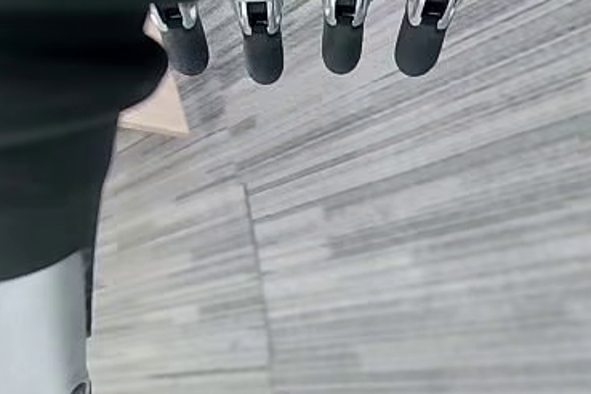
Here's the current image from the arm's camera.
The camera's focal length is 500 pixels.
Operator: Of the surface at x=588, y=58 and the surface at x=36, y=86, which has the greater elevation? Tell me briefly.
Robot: The surface at x=36, y=86 is higher.
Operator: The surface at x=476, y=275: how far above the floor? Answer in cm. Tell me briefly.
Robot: It's 0 cm up.
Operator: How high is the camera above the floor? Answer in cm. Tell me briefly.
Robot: It's 66 cm up.
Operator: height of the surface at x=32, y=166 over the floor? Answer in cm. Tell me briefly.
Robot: Its height is 63 cm.
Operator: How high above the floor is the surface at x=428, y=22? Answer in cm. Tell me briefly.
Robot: It's 51 cm up.
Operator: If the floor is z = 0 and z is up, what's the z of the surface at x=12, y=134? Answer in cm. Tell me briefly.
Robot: It's 63 cm up.
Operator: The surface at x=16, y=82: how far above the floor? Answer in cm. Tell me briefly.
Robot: It's 64 cm up.
